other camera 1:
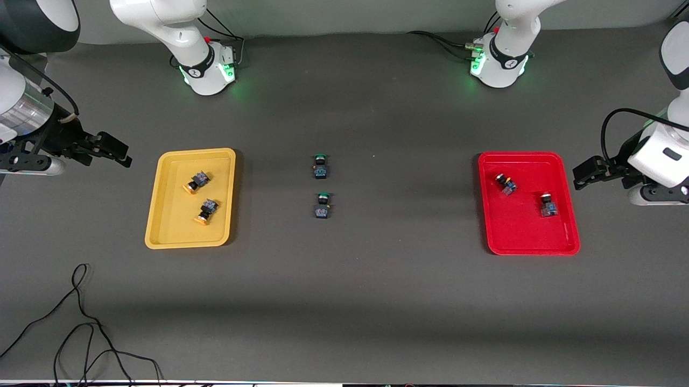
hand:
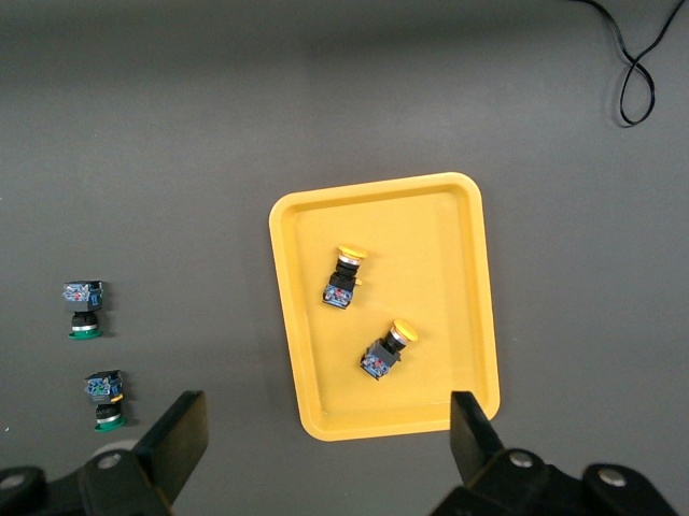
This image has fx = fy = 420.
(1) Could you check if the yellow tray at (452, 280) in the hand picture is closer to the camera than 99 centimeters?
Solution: yes
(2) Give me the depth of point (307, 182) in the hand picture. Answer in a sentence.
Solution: The camera sees point (307, 182) in the hand picture at a depth of 54 centimeters.
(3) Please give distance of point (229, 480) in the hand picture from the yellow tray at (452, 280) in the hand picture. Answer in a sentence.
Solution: From point (229, 480) in the hand picture to the yellow tray at (452, 280) in the hand picture it is 43 centimeters.
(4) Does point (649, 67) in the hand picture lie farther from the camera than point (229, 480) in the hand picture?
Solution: no
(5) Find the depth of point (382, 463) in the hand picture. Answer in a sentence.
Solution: The depth of point (382, 463) in the hand picture is 59 centimeters.
